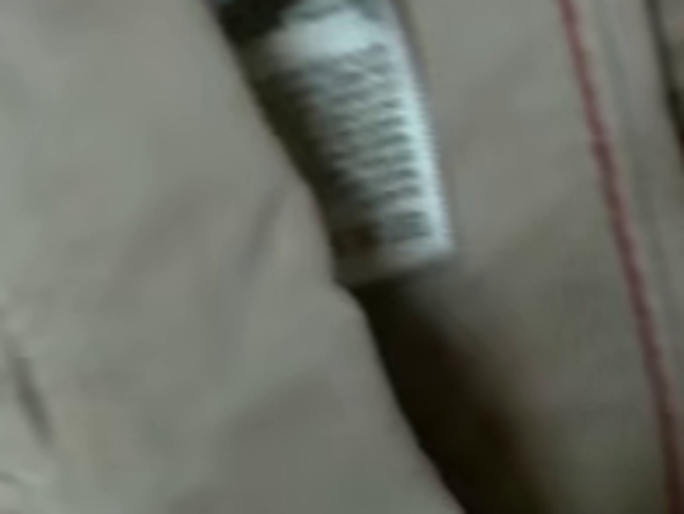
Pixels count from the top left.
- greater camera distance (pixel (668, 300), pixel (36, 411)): pixel (36, 411)
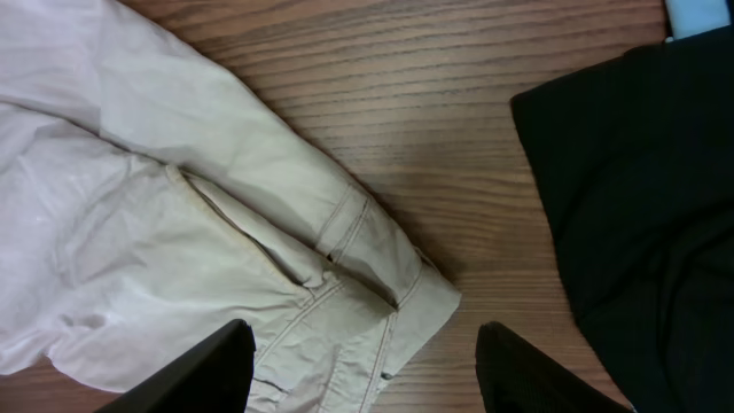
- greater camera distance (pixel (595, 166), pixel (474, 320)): pixel (474, 320)
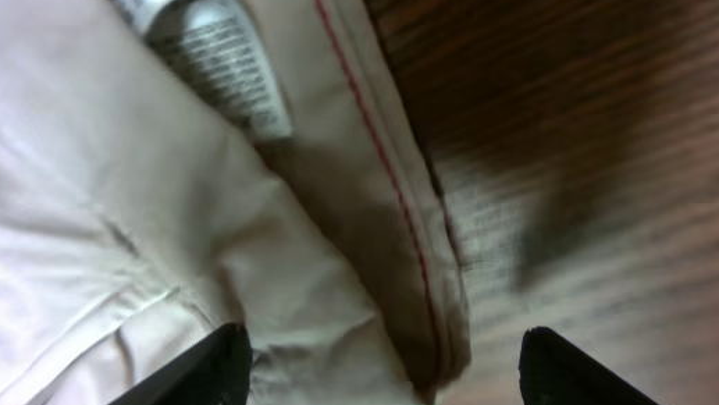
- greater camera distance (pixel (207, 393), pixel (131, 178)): pixel (131, 178)
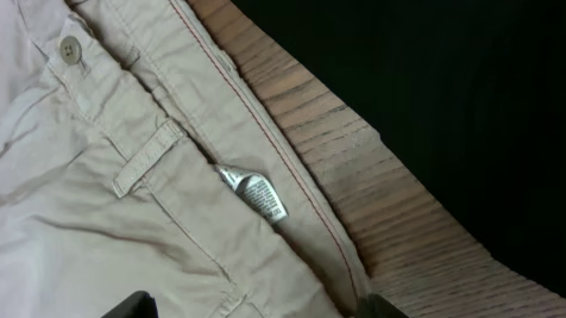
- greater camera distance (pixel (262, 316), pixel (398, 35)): pixel (262, 316)
